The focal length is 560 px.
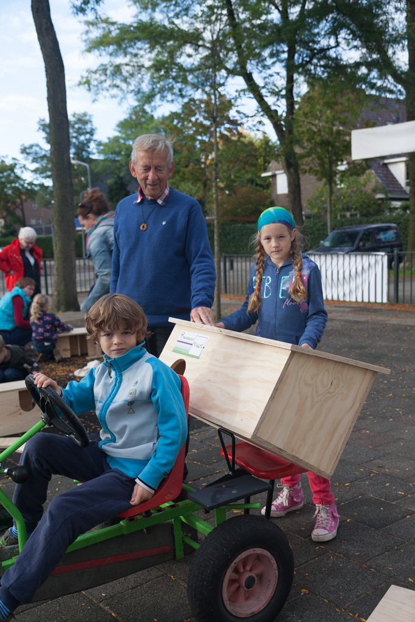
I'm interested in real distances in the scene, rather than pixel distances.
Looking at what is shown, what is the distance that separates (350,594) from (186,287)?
189cm

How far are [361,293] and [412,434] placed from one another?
9.91 metres

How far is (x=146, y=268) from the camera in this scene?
340 cm

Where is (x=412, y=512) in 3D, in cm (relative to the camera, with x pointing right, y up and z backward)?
(119, -117, -327)

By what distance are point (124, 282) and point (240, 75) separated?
7.98 meters

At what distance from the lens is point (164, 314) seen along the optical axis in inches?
135

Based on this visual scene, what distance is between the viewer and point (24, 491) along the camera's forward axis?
93.4 inches

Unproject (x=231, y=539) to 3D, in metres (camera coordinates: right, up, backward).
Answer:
(0.09, -0.91, -2.24)

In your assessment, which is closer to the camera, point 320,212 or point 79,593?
point 79,593

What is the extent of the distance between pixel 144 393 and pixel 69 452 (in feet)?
1.36

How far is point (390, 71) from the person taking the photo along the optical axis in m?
13.8

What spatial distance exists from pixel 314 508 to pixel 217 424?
48.9 inches

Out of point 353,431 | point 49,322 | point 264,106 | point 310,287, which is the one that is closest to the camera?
point 310,287

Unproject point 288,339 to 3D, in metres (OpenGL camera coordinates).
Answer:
(0.44, -0.16, -3.05)

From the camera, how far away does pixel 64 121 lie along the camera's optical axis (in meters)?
12.7

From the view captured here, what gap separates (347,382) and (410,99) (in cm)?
1456

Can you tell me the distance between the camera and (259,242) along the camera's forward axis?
3285 mm

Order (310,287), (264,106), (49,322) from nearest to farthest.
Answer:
(310,287), (49,322), (264,106)

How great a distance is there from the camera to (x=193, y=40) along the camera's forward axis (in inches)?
374

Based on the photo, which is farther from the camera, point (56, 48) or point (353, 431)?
point (56, 48)

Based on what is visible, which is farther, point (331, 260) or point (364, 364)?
point (331, 260)

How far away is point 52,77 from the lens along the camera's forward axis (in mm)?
12352

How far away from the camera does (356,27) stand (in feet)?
43.3
